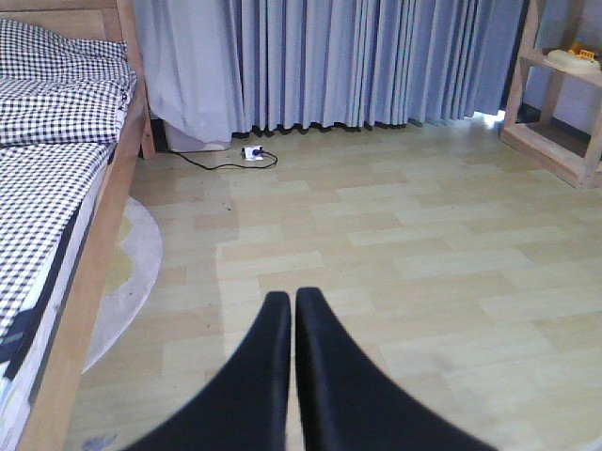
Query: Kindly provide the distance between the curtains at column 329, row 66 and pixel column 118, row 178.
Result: My estimate is 1.51 metres.
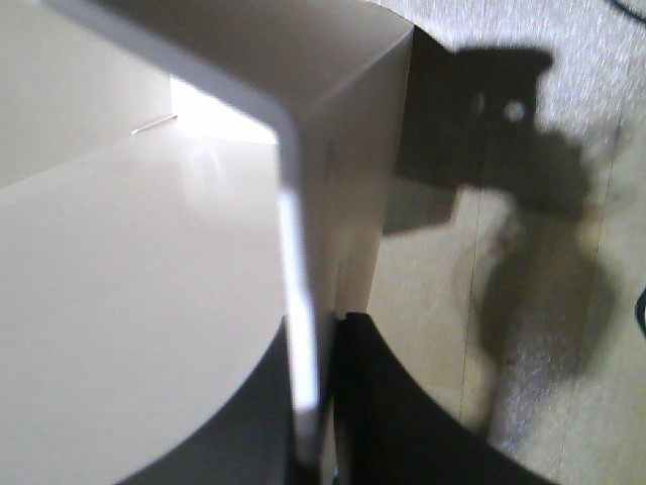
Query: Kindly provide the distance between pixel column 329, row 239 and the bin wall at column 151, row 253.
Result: My estimate is 0.23 metres.
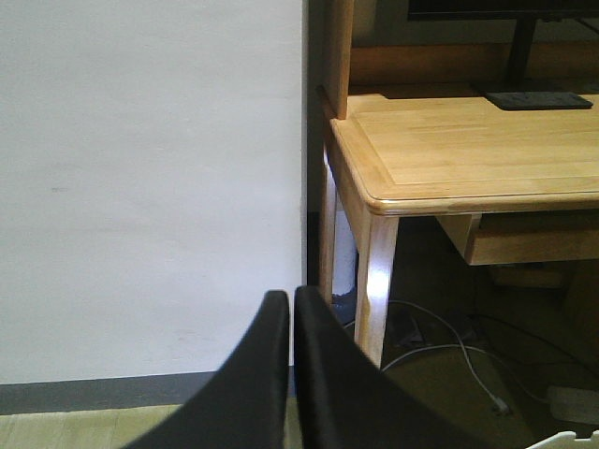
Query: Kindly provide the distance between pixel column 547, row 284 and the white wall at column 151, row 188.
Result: My estimate is 1.32 metres.
